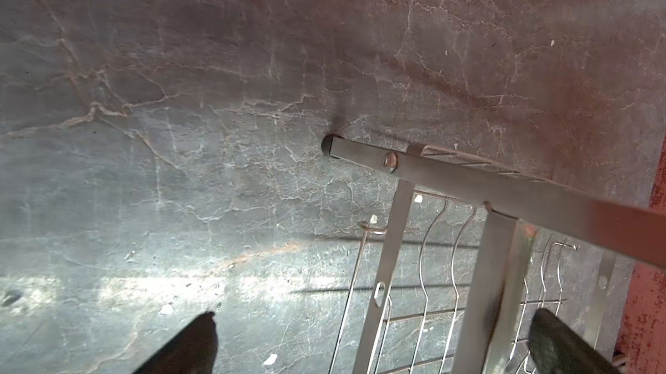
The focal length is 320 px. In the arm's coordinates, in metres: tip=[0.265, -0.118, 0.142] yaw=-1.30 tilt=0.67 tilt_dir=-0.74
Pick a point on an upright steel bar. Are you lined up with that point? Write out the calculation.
Upright steel bar: pixel (494, 282)
Where the gripper would land if lowered straight down: (260, 208)
Gap right in the picture: about 0.038 m
Gap up in the picture: about 0.007 m, ignoring height (the point only appears below the landing spot because of the viewpoint)
Picture right, in the arm's axes = (cos(yaw), sin(yaw)) = (cos(-1.30), sin(-1.30)) = (0.267, -0.964)
Picture up, in the arm's axes = (-sin(yaw), cos(yaw)) = (0.964, 0.267)
Move = gap right * picture right + gap up * picture up = 0.038 * (0.267, -0.964) + 0.007 * (0.964, 0.267) = (0.017, -0.035) m
Target = tip + move = (0.265, -0.118) + (0.017, -0.035) = (0.282, -0.153) m
Distance to move = sqrt(0.017^2 + (-0.035)^2) = 0.039 m
Lined up (within 0.02 m)? 0.039 >= 0.02, so no
